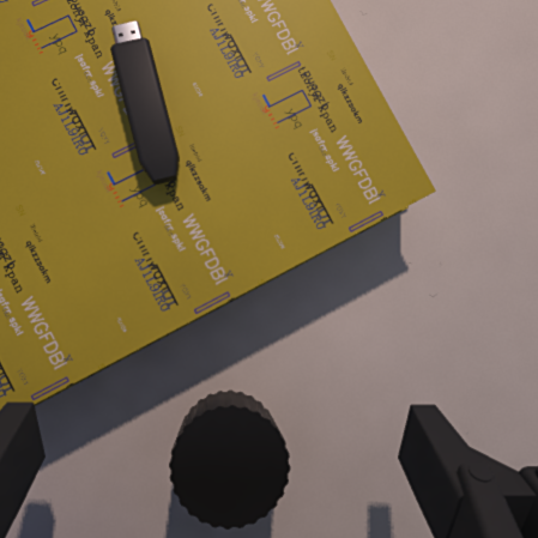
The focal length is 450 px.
What side-to-side motion aligns the claw with the book, in inches? Positive means right.
Answer: -1.8
how should u move the fingers to reach the cap (side, height, depth)
(in inches) Count right and up and forward as positive.
Answer: [0.1, -0.3, -0.1]
Left or right: where is the plug relative to the jaws?
Answer: left
Pixel (225, 337) — how much sideways and how much up or down to line up, in inches? Positive means right and up.
Answer: [0.0, 0.3]
Estimate the sideways and vertical offset of pixel (18, 155) from the gripper's line of sight. (in inches) Use signs: + is right and up.
Answer: [-2.4, 2.6]
